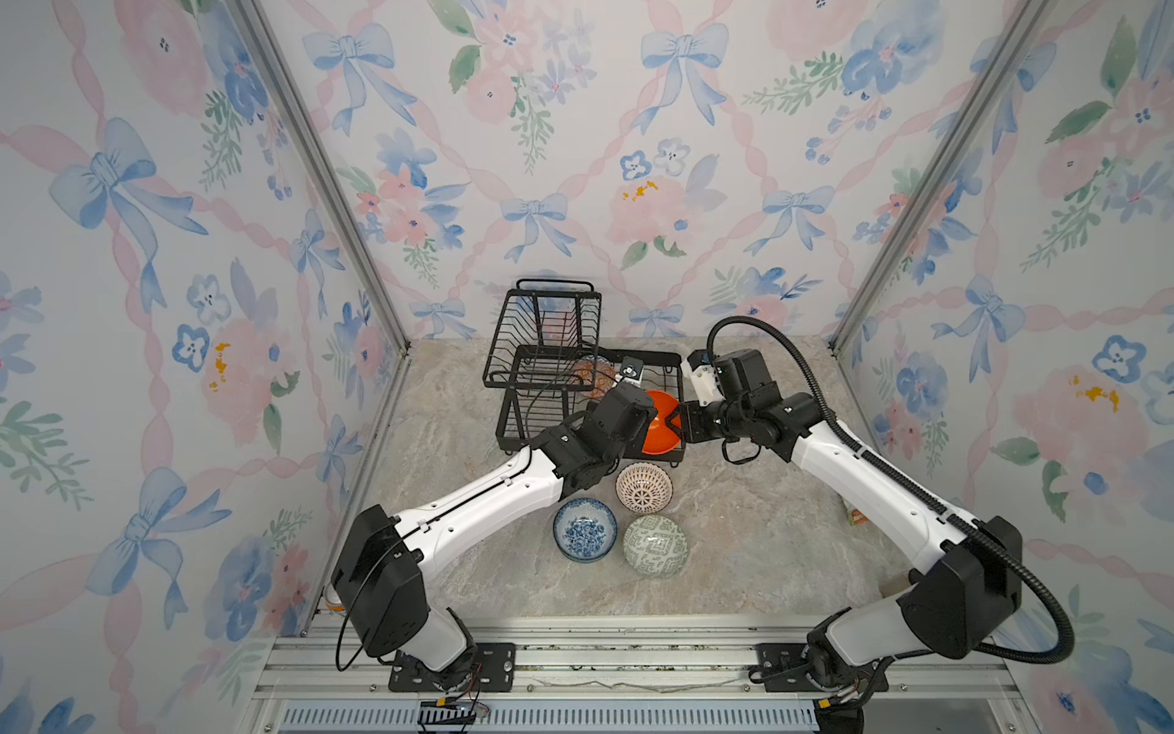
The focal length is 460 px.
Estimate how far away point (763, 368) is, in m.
0.624
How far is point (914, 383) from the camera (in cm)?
98.5
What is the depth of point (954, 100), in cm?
81.6
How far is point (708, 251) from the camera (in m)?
1.063
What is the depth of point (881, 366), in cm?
109.6
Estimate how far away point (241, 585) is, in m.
0.693
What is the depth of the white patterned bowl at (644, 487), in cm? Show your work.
Real size: about 11.9 cm
Endpoints: (614, 487), (674, 487)
Size in the image = 674 - 614 = 60 px
Distance = focal length * real size / size in the image = 460 * 11.9 / 60 = 91.2 cm
